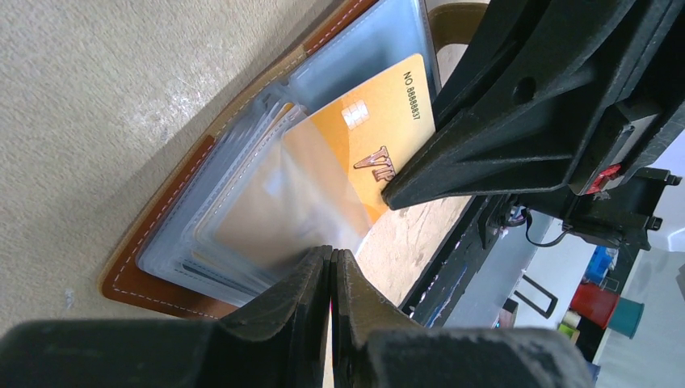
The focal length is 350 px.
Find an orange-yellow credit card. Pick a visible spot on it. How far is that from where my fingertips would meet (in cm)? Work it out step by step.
Where the fingertips would meet: pixel (329, 254), depth ≈ 14.8 cm
Orange-yellow credit card: pixel (374, 125), depth ≈ 13.0 cm
Forward = object depth − fingertip depth = 13.0 − 14.8 = -1.8 cm
Right of the fingertips ≈ 1.8 cm
Down from the fingertips ≈ -5.1 cm
Straight-line distance = √(forward² + right² + down²) = √((-1.8)² + 1.8² + (-5.1)²) = 5.7 cm
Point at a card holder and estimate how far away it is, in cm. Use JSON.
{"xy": [129, 286], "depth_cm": 10.7}
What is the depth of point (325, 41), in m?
0.125
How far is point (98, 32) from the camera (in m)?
0.083
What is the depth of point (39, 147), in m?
0.083
